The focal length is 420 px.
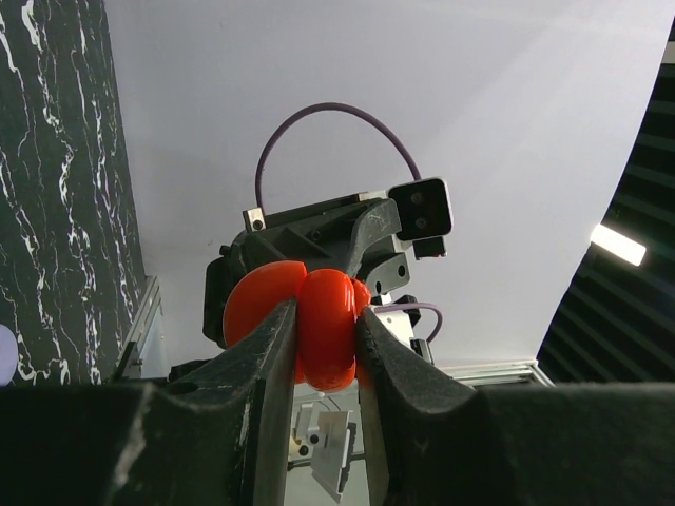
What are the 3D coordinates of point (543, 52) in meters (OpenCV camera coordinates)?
(0.370, -0.352, 0.707)

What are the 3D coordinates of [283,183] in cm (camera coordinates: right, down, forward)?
(-8.4, -13.0, 74.9)

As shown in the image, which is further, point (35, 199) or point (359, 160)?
point (359, 160)

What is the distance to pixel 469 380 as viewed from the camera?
1.015 metres

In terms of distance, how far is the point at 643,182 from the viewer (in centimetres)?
194.3

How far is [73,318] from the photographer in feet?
1.434

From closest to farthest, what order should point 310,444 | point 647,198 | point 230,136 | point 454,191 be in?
point 230,136
point 454,191
point 310,444
point 647,198

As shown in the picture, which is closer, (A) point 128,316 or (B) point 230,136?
(A) point 128,316

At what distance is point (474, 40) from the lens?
2.234ft

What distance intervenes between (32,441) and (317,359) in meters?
0.106

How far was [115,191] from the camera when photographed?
23.14 inches

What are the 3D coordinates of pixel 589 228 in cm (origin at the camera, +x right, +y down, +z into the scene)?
(56.8, -6.0, 89.7)

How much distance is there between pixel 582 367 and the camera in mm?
2295

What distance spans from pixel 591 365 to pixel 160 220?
237.5 cm

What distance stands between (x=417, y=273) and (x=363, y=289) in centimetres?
73.8

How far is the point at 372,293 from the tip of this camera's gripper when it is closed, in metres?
0.090

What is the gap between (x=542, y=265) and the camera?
925mm

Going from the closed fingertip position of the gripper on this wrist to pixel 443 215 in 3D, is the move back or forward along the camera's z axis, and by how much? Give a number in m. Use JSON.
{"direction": "forward", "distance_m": 0.145}

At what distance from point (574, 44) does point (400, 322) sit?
0.603 meters

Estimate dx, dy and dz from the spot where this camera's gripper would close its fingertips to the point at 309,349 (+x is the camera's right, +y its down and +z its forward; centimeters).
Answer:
(-0.5, 1.1, -1.5)

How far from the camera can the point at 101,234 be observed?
0.530m

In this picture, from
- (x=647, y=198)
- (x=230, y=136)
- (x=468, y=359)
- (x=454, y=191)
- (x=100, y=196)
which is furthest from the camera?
(x=647, y=198)

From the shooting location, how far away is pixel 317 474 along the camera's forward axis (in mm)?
1018

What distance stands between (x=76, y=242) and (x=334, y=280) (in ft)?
1.372

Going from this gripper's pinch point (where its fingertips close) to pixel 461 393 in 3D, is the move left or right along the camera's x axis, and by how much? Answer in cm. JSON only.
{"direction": "right", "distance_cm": 2.4}

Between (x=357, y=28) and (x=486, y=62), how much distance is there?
232 mm

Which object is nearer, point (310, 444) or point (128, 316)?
point (128, 316)
